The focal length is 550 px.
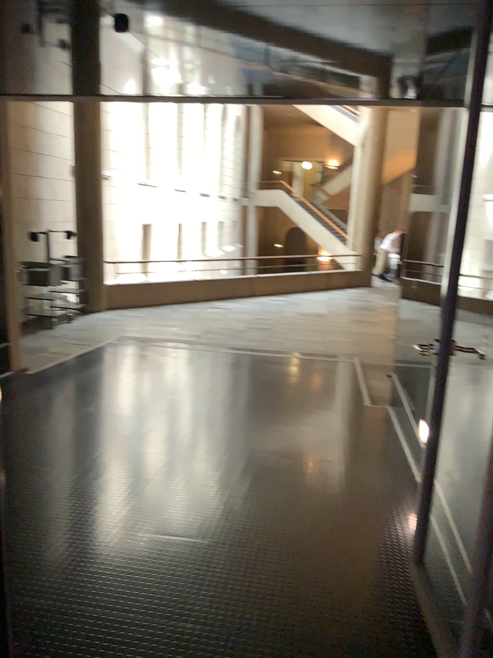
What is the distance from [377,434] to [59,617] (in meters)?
2.77

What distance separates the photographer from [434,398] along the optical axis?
7.40ft

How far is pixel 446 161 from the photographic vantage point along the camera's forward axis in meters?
3.54

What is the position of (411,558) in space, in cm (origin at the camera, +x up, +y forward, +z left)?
(-107, 254, -76)

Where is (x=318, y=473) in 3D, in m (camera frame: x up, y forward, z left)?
(-0.96, 3.60, -0.47)

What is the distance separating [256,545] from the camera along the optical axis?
2744 mm

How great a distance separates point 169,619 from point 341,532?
1084mm

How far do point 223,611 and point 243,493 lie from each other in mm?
1065

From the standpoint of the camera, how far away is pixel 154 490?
327 cm

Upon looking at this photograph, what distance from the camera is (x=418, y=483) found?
2.37 meters

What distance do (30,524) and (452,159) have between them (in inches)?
127

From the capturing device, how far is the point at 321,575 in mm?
2508

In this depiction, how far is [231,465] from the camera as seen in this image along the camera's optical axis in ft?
12.0

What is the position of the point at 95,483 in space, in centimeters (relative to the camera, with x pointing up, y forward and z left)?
(-96, 336, 94)

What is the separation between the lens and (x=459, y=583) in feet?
5.95

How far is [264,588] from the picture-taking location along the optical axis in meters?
2.40
